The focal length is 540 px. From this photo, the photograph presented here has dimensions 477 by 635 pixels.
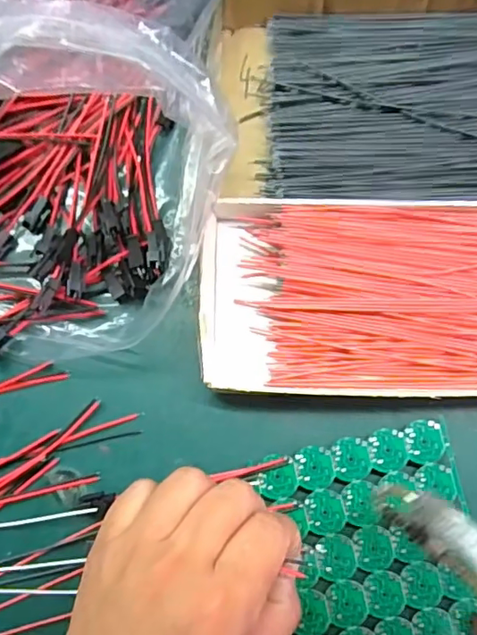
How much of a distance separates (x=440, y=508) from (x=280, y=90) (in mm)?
216

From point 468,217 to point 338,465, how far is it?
137 millimetres

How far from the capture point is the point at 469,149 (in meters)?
0.278

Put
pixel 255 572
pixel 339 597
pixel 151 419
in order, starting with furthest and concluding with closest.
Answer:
1. pixel 151 419
2. pixel 339 597
3. pixel 255 572

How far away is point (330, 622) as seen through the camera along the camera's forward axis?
0.237 meters

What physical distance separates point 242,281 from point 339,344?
59 mm

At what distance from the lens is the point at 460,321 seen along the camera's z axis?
26.1 cm

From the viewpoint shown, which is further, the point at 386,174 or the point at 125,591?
the point at 386,174

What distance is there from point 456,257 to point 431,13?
0.433ft

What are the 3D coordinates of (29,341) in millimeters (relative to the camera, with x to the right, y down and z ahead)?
(-105, 14, 284)

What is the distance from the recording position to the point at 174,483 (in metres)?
0.221

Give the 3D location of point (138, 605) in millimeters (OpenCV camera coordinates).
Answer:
(-37, 105, 189)

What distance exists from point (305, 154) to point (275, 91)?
35 millimetres

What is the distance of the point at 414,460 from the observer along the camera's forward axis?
0.253 metres

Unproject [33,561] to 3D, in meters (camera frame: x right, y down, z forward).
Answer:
(-0.100, 0.119, 0.259)

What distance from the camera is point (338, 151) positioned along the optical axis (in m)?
0.286

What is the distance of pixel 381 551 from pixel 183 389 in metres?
0.126

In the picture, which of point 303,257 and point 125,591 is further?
point 303,257

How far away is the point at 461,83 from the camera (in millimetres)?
286

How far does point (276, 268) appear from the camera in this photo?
272 millimetres

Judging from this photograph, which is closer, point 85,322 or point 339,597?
point 339,597

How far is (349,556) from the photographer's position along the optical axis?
0.244 metres

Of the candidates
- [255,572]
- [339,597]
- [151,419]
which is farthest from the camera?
[151,419]
